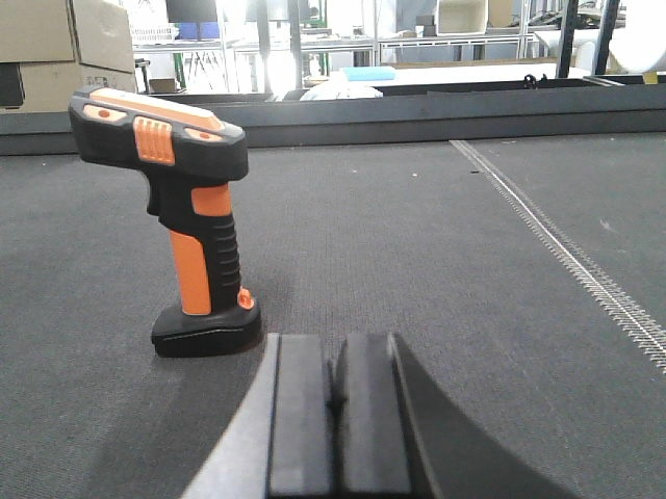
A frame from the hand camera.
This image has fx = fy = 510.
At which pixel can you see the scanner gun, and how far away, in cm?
188,218, 34.3 cm

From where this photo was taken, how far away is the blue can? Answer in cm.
The camera can't see the blue can from here.

